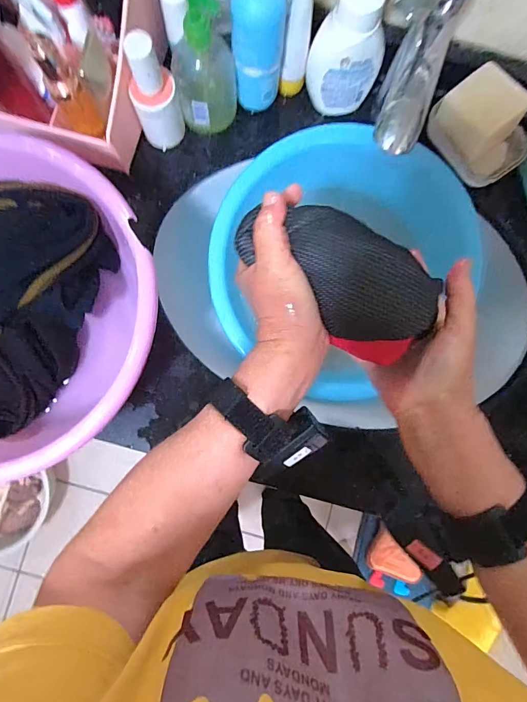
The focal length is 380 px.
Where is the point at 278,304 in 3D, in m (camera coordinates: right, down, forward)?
(0.010, -0.032, 0.266)

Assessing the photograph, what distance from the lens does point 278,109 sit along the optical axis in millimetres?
522

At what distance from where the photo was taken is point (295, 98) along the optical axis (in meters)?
0.517

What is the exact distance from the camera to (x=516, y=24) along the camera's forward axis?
0.435 metres

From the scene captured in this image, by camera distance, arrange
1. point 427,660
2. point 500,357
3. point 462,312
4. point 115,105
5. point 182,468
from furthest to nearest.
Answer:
point 500,357 > point 115,105 > point 462,312 > point 182,468 > point 427,660

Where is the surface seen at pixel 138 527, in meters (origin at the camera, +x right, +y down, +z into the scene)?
(-0.078, 0.110, 0.231)

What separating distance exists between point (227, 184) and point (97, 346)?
0.868 feet

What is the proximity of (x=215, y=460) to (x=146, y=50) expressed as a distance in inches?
15.54

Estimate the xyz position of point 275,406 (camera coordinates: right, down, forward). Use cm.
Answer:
(0.8, 3.9, 26.5)

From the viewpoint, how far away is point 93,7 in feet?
1.280

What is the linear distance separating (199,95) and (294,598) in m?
0.504

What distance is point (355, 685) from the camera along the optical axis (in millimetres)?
191

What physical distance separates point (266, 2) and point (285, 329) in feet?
1.140

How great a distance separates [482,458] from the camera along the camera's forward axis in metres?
0.263

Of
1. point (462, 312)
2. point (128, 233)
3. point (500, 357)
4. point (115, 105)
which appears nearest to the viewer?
point (462, 312)

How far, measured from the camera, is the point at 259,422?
261 mm

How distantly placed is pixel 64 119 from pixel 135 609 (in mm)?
496

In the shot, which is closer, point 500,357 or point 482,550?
point 482,550

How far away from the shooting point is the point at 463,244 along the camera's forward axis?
500mm

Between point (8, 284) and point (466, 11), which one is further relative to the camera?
point (466, 11)

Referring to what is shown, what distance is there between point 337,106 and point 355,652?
0.551m

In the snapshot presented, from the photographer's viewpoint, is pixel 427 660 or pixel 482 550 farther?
pixel 482 550

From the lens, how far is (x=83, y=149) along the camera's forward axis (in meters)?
0.428
